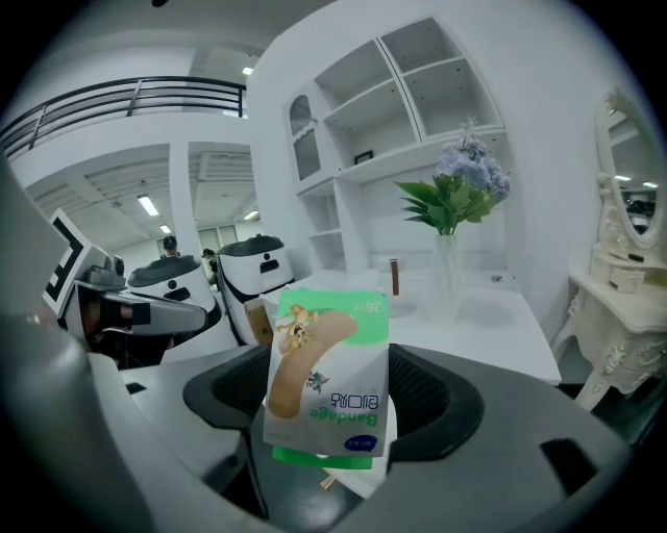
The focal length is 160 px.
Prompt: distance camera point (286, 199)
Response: 137.5 cm

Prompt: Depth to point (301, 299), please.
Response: 9.3 cm

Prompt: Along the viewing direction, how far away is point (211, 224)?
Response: 380.1 cm

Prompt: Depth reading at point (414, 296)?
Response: 49.1 cm

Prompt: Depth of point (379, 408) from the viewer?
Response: 6.3 cm

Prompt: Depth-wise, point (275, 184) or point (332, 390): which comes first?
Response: point (332, 390)

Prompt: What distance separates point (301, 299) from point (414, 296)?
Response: 50.0 cm

